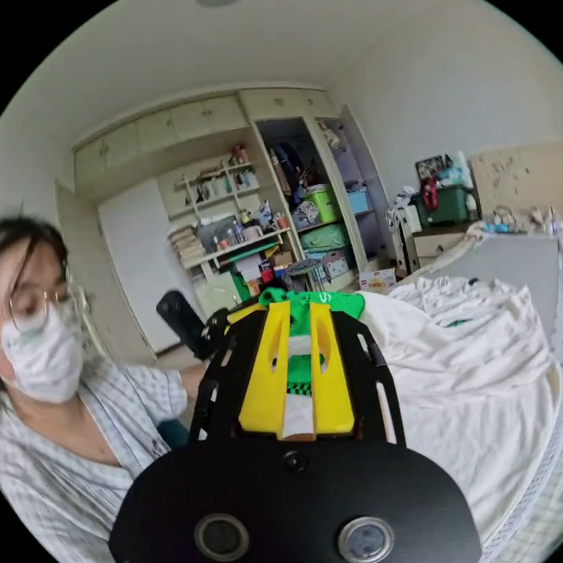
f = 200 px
Prompt: Please report the distance between the lens and the spot at pixel <464, 260>. Measure in cm. A rough figure will do. Tell me briefly.
Response: 66 cm.

Prompt: Report the depth value at the spot at pixel <192, 187>. Measure in cm. A rough figure will do. Tell me briefly.
Response: Looks like 239 cm.

Prompt: Next, the distance between the spot at pixel <192, 187> and the spot at pixel <138, 181>. Measure in cm. A rough figure will do. Answer in a sentence.
Response: It's about 80 cm.

Prompt: Under 100 cm from the camera, the spot at pixel <147, 304>?
Response: No

Prompt: Find the distance between the spot at pixel <147, 304> and the spot at pixel <214, 303>. Measure in cm. A rough figure will do. Answer in a sentence.
Response: The distance is about 108 cm.

